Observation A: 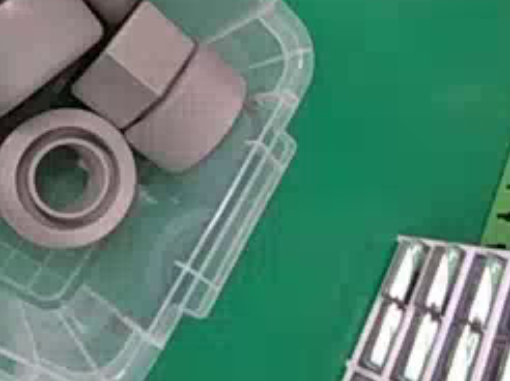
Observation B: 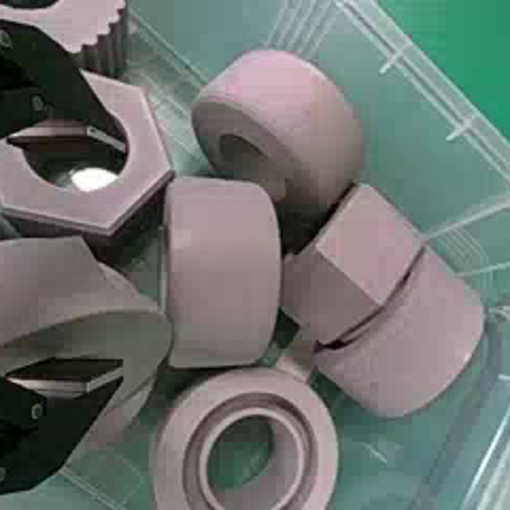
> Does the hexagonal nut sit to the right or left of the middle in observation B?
Right
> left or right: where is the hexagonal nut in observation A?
Left
